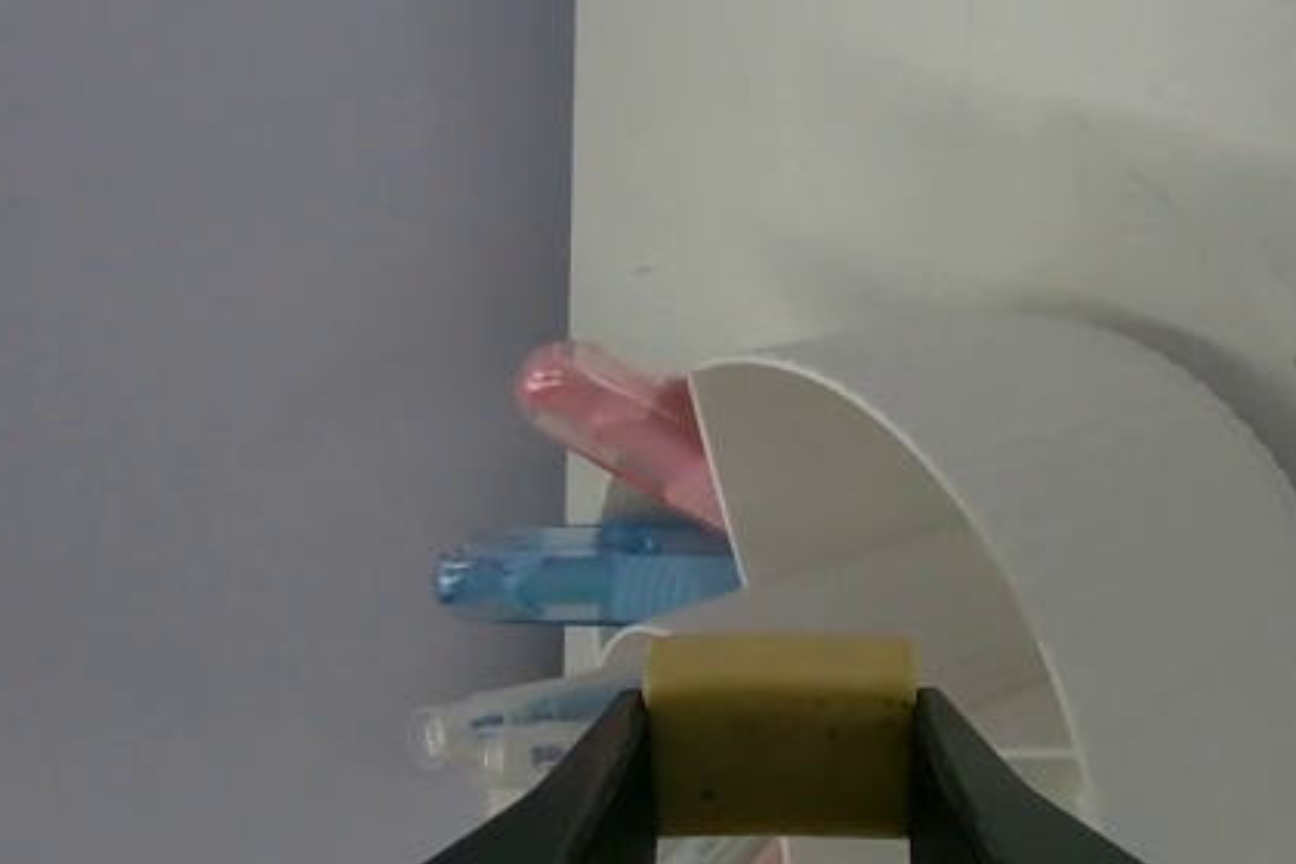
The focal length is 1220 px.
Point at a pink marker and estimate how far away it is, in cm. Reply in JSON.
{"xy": [612, 411], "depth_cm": 22.3}
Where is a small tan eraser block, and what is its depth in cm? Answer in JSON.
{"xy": [779, 732], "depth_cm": 13.7}
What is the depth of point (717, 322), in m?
0.381
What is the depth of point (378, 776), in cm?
57.9
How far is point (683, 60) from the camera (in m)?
0.364
